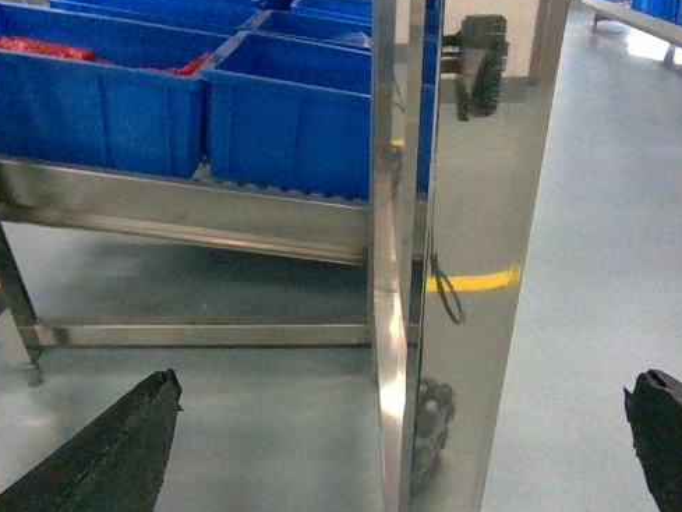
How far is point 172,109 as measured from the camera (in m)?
0.844

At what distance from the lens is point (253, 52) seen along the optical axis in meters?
1.088

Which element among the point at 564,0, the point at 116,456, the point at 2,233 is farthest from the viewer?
the point at 2,233

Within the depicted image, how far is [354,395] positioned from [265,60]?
68.5 centimetres

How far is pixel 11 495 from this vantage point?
2.84 inches

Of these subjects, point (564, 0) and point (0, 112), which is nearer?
point (564, 0)

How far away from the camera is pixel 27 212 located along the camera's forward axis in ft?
2.943

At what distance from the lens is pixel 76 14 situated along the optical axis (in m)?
1.075

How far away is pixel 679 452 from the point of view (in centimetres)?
8.3

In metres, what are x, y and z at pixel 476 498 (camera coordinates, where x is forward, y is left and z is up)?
(0.311, -0.077, -0.138)

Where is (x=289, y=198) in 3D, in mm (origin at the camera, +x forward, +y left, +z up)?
(871, 80, 89)

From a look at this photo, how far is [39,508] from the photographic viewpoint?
0.227 ft

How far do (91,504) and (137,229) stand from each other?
0.883 m

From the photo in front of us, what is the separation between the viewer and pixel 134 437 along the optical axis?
0.281 ft

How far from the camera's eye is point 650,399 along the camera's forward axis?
9.0cm

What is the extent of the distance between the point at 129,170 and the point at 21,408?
0.413 meters

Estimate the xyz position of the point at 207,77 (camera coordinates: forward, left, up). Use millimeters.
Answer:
(818, 195, 262)

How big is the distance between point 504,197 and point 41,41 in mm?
1170

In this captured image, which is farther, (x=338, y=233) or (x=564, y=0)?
(x=338, y=233)

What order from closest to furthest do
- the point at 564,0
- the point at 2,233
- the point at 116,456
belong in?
the point at 116,456 < the point at 564,0 < the point at 2,233

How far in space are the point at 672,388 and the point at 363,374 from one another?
2.874ft

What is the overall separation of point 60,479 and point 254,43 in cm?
112.5
